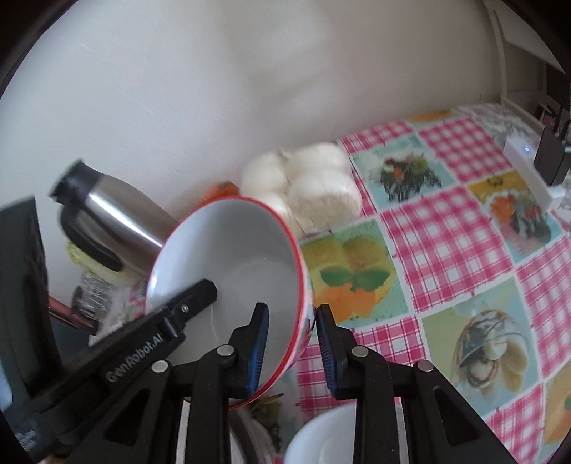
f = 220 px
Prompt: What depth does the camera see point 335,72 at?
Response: 26.7 centimetres

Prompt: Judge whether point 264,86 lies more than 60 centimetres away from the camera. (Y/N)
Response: N

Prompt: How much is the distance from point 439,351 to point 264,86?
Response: 41.8 centimetres

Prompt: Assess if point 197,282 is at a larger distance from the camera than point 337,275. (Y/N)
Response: N

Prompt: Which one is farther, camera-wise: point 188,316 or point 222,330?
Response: point 222,330

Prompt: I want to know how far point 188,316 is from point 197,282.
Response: 3.1 centimetres

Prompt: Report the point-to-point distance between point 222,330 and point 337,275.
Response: 12.8 centimetres

